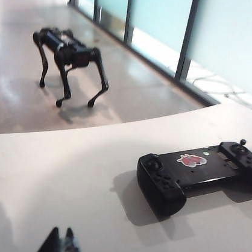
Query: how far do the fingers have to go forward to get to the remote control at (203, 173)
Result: 29.9 centimeters along the approach axis.
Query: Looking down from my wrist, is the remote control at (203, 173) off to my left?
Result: no
